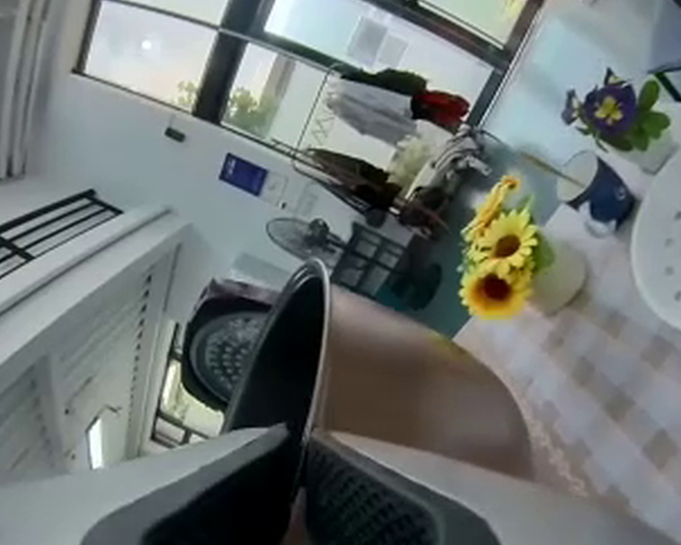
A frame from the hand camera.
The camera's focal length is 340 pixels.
Work out how far pixel x=485, y=50 is from the camera's viewpoint.

9.1 feet

Pixel x=519, y=359 or pixel x=140, y=411: which one is nearer the camera?

Pixel x=519, y=359

Give the 3D distance separating pixel x=382, y=147 and pixel x=485, y=50.

4.5 feet

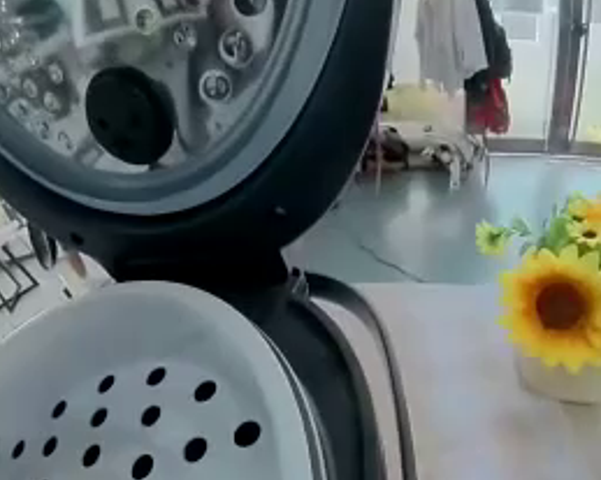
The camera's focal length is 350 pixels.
Work out how far pixel x=539, y=105 is from the camera's viewpoint.

8.6 feet

Pixel x=504, y=40 or pixel x=493, y=168: which one is nearer the camera?

Pixel x=504, y=40

Give the 3D distance separating pixel x=504, y=131 and pixel x=539, y=105.

1.9 feet

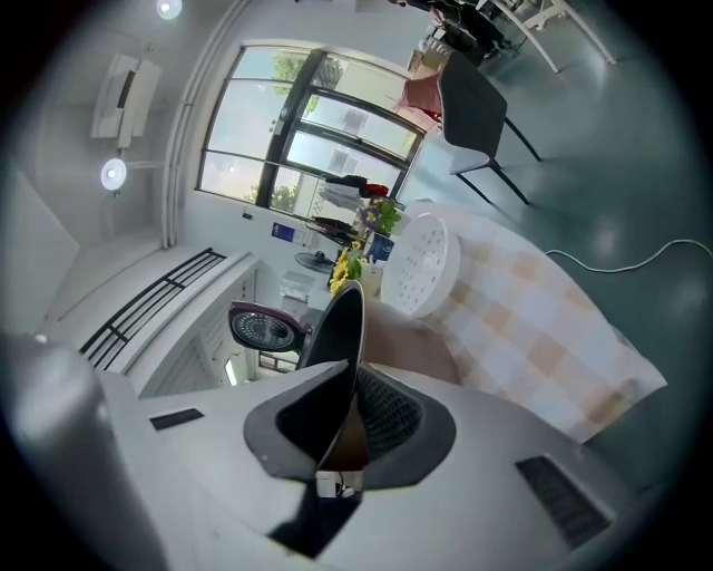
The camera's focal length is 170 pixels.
Work out how far pixel x=234, y=191 is from the camera's viewpoint.

9.3 feet

Pixel x=252, y=222 or pixel x=456, y=142: which one is nearer the camera?

Pixel x=456, y=142

Give the 3D distance separating pixel x=280, y=317 and pixel x=332, y=206.

9.9 feet

